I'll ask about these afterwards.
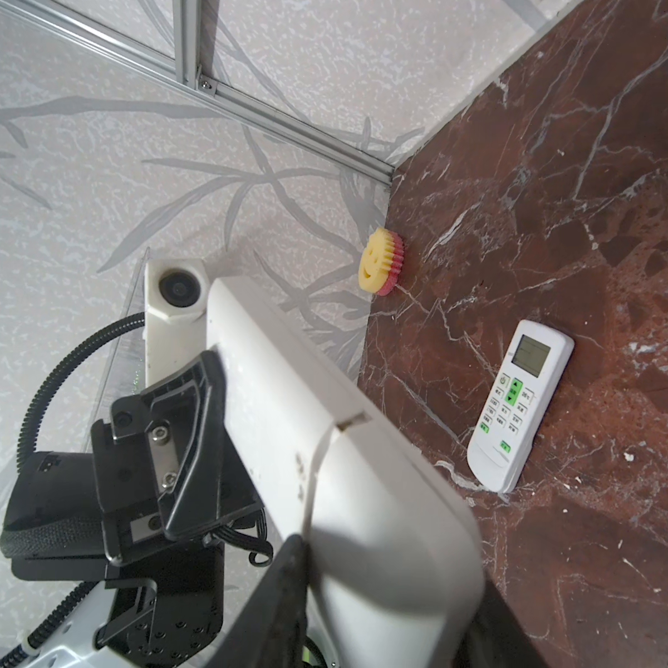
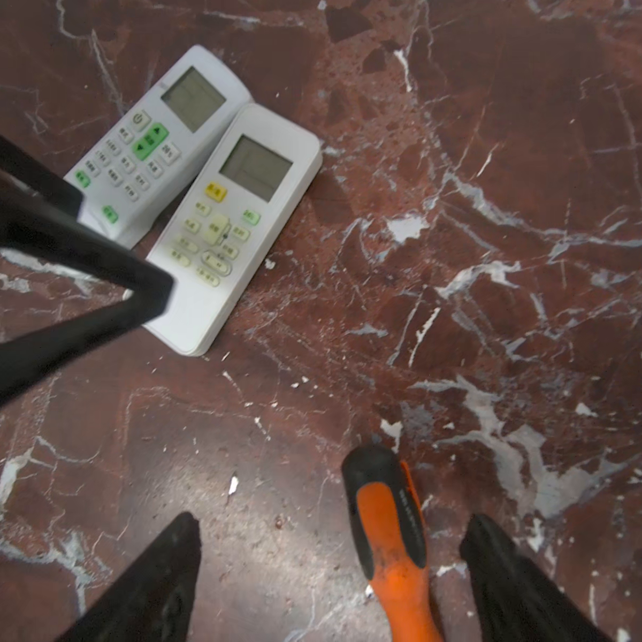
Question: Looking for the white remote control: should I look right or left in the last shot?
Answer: left

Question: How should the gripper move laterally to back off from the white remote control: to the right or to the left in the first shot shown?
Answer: left

